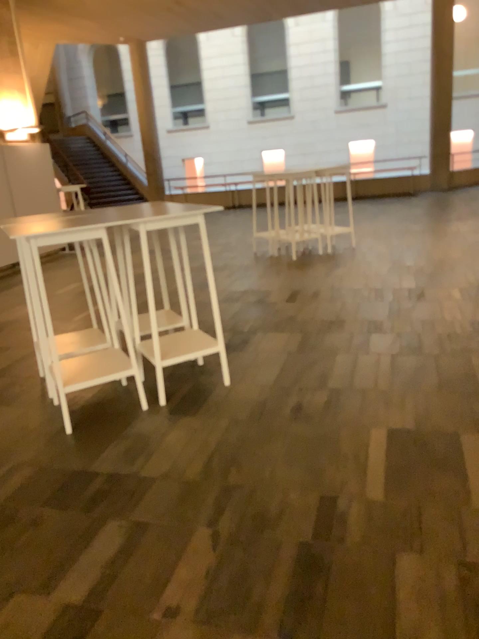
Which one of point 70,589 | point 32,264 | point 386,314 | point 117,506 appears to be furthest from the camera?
point 386,314

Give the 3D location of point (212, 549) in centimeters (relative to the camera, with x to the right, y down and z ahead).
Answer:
(-10, 93, 206)

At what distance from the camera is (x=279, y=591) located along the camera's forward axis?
6.03 ft

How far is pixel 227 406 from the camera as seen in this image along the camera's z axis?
127 inches

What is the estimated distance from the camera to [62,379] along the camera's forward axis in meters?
3.09

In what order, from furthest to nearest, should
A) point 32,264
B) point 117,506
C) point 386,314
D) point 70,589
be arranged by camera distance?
point 386,314 > point 32,264 > point 117,506 > point 70,589

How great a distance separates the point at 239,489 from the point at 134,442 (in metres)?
0.75

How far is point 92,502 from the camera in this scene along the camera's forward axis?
7.94 ft

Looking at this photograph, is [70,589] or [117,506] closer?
[70,589]

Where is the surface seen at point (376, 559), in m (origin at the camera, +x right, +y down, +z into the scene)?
(0.51, 0.91, 1.94)

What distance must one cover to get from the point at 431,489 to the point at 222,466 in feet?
3.20

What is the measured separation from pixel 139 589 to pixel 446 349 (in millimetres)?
2762

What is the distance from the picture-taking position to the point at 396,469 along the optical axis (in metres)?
2.46

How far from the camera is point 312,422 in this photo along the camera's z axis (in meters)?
2.95

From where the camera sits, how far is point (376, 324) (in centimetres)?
443

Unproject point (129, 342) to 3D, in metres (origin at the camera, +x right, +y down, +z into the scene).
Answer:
(-0.71, 0.19, 3.46)

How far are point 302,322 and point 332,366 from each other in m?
1.05

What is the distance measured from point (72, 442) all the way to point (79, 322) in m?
1.63

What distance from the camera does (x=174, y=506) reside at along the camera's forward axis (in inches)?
91.9

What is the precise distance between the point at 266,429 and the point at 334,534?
898 mm

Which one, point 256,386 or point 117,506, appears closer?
point 117,506

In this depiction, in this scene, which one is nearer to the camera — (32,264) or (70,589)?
(70,589)

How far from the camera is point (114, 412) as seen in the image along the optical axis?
128 inches
